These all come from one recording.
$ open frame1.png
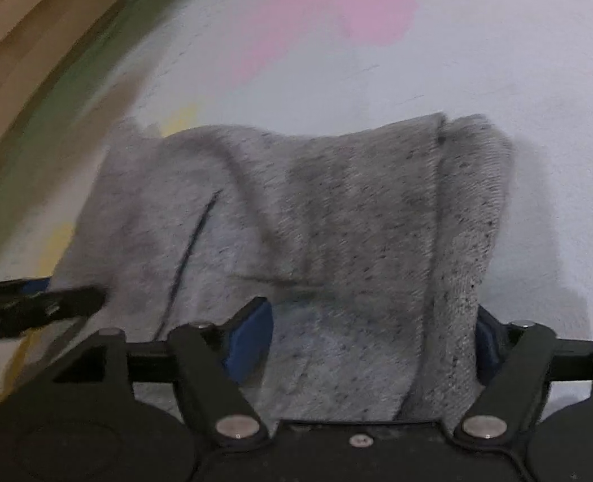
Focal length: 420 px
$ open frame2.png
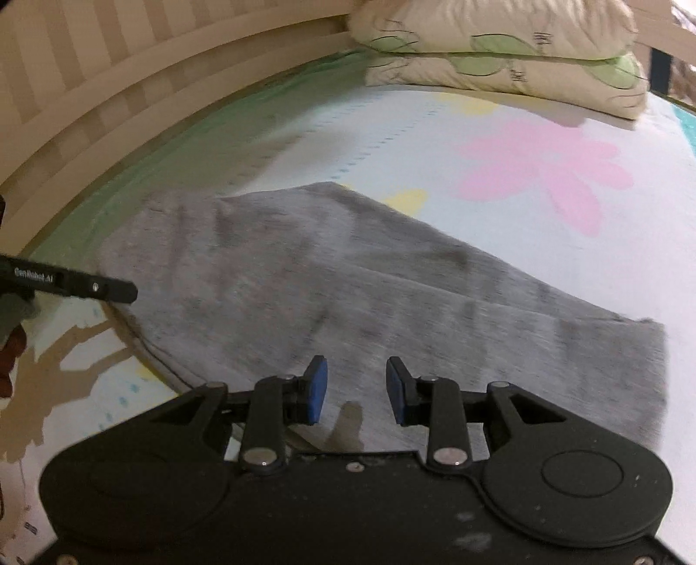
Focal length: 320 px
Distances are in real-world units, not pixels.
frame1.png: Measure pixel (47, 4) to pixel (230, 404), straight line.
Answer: 968 mm
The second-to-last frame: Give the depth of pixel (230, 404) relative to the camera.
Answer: 67 mm
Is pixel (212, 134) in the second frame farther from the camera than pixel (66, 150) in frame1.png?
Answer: yes
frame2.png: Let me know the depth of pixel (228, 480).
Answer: 47 mm
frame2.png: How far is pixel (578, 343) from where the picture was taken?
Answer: 188 mm
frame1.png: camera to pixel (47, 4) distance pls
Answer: 682 mm
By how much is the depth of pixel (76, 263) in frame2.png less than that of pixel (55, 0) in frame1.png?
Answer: 285 mm
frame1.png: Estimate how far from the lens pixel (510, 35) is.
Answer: 183 mm
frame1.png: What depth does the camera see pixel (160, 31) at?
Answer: 564 mm
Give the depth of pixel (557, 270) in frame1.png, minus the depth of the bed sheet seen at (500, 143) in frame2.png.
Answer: -252 mm
